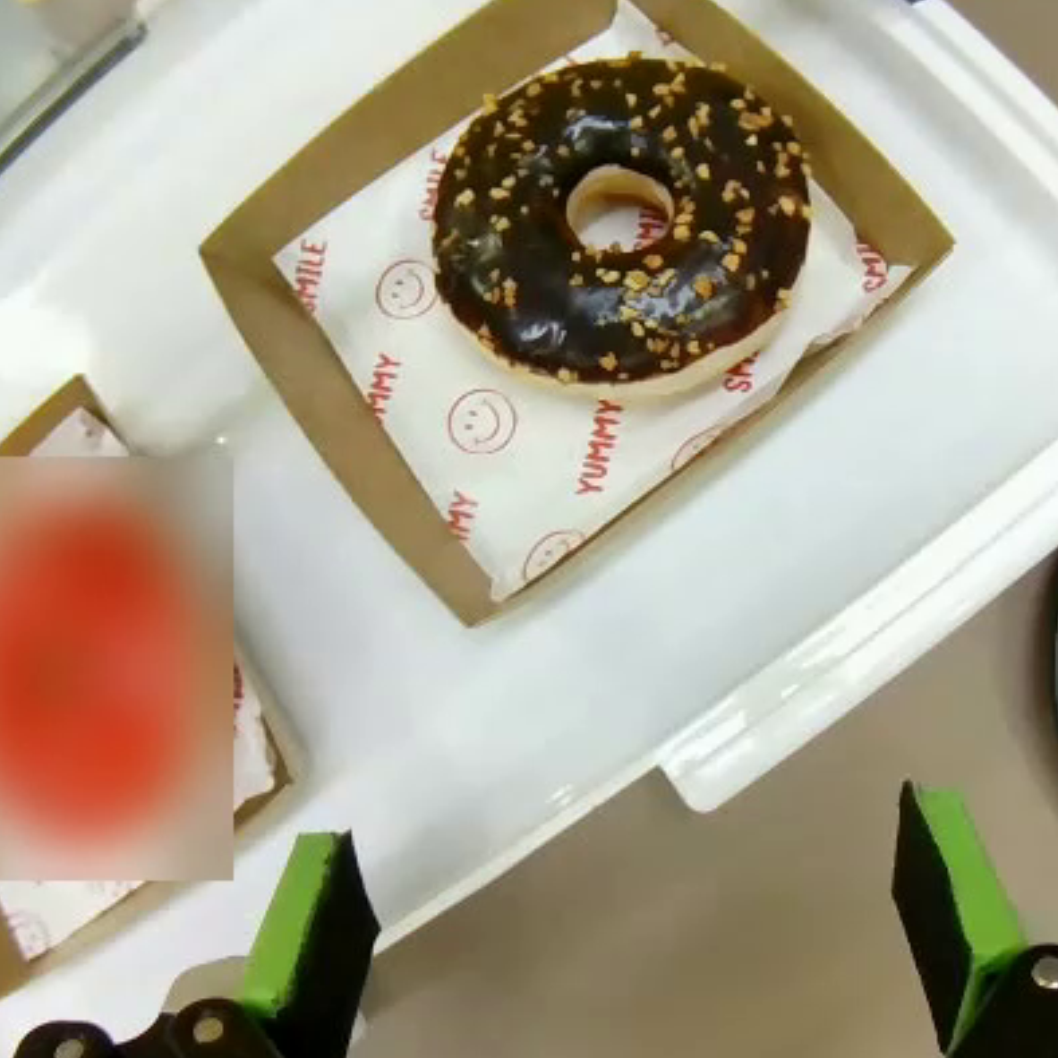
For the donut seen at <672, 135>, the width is 3.5 inches.
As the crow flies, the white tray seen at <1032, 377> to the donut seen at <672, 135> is 4.3 inches.
